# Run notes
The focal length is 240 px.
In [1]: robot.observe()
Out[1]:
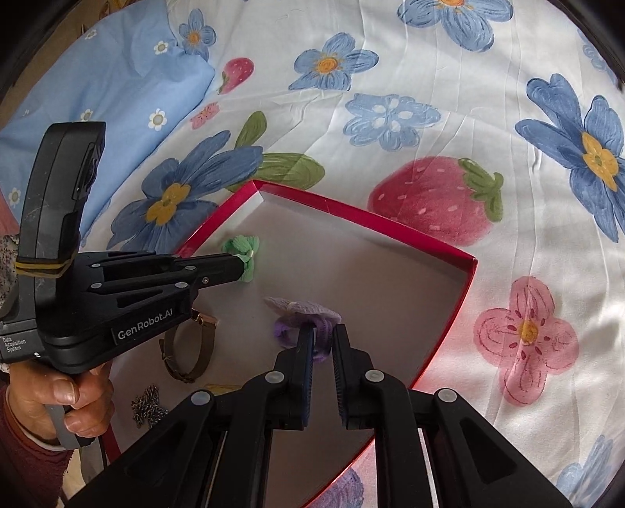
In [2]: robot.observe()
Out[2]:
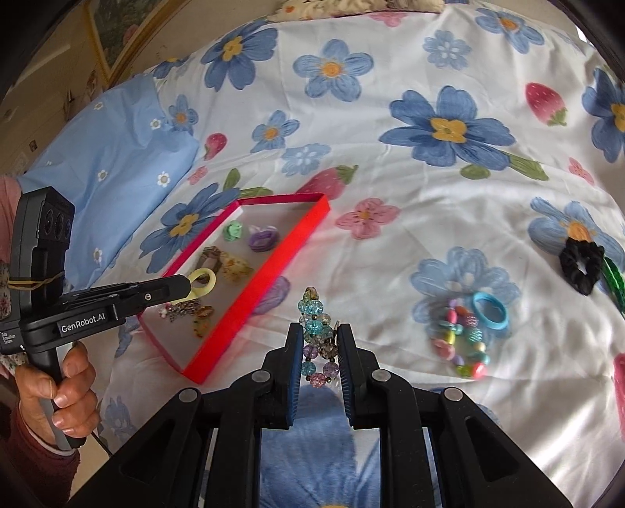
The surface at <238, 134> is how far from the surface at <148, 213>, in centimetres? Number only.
36.6

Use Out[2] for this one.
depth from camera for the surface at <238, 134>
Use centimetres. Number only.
60.7

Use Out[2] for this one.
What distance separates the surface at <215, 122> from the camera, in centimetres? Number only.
61.0

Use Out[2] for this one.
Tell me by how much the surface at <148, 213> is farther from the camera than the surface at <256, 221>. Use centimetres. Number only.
20.1

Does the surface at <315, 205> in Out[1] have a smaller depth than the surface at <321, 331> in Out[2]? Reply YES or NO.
NO

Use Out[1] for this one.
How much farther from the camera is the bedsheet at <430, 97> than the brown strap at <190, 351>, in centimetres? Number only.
5.9

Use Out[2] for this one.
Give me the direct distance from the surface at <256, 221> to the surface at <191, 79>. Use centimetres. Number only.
61.7

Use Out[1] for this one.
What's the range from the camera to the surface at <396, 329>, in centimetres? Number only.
13.2

